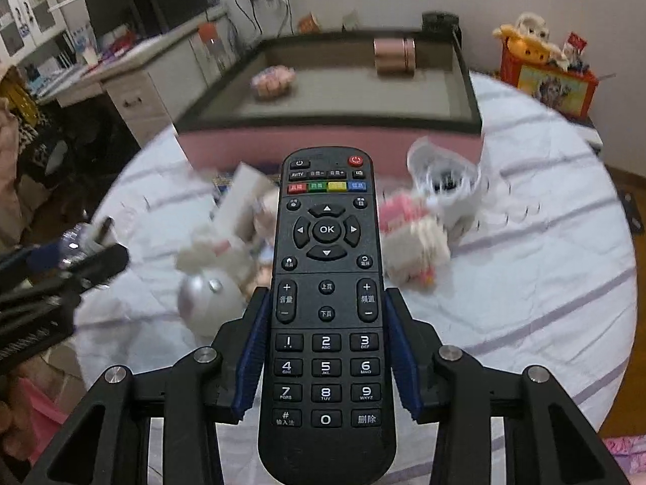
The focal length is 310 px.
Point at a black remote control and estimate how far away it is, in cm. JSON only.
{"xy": [326, 431], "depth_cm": 8.0}
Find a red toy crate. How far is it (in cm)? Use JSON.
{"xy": [561, 90], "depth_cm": 71.3}
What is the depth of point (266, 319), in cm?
10.3
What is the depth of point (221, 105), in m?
0.341
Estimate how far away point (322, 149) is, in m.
0.151
